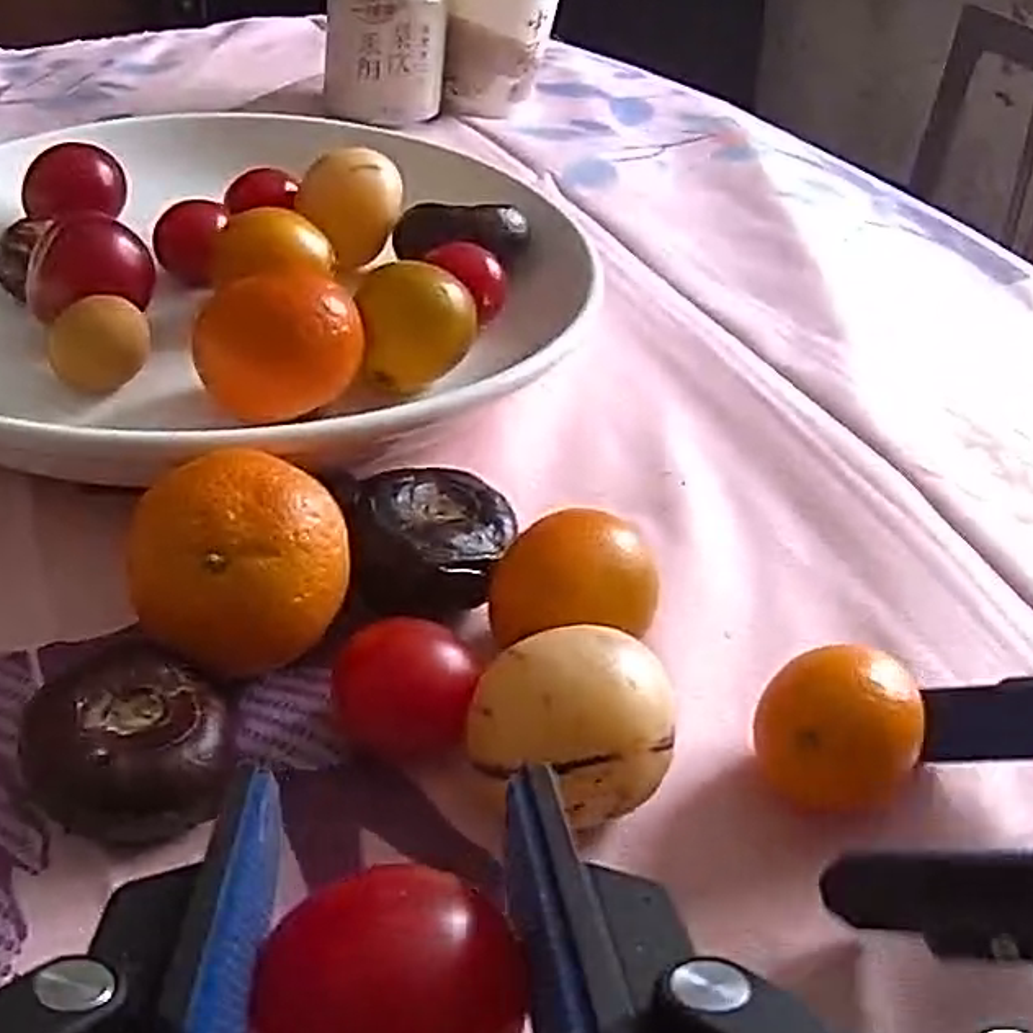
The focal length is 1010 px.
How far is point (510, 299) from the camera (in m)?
0.328
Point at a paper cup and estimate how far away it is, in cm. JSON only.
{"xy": [496, 0], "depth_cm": 47.9}
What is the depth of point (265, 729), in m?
0.206
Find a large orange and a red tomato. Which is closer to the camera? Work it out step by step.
Large orange: at (232, 540), depth ≈ 19.4 cm
Red tomato: at (396, 974), depth ≈ 9.8 cm
Comparison: 9.8 < 19.4
Closer to the camera: red tomato
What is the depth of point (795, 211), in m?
0.439
